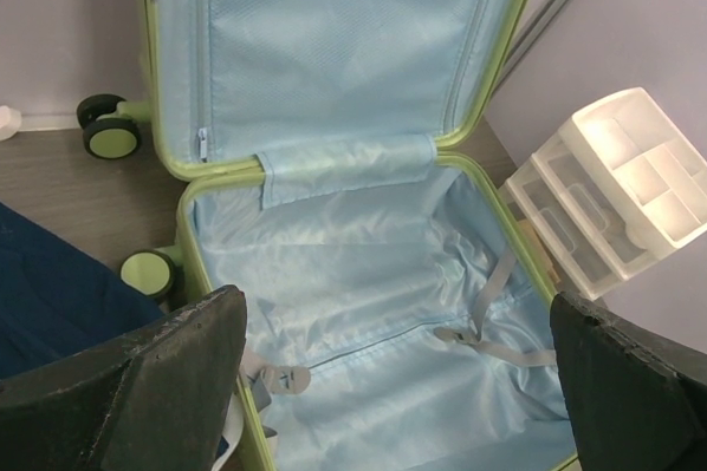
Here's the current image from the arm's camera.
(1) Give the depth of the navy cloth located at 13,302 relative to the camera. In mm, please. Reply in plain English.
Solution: About 379 millimetres.
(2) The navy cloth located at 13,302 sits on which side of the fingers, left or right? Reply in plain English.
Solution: Should be left.
